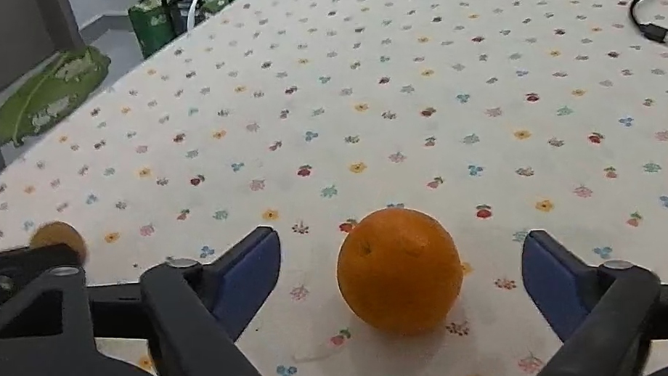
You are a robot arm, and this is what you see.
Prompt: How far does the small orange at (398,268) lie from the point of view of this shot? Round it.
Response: Approximately 6 in.

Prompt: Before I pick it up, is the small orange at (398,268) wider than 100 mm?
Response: No

